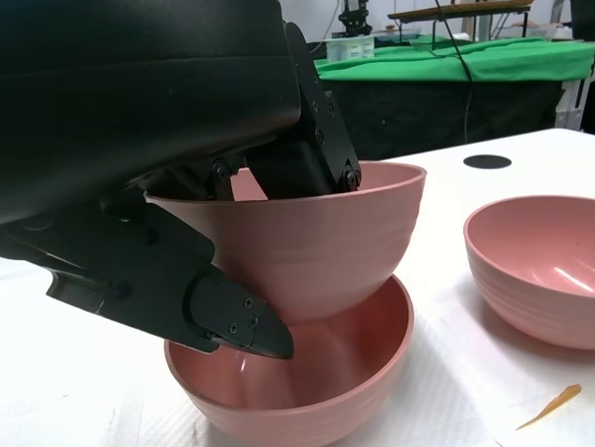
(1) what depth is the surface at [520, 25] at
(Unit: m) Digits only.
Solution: 1.115
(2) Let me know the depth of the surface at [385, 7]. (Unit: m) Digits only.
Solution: 1.859
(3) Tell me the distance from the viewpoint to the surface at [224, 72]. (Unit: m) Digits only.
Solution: 0.069
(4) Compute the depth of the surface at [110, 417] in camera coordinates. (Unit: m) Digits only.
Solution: 0.220
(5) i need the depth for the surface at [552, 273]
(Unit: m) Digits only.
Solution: 0.273
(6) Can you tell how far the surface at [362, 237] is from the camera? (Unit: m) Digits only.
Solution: 0.121
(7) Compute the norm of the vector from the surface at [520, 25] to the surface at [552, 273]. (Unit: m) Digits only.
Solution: 1.145
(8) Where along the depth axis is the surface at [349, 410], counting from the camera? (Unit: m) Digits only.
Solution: 0.151
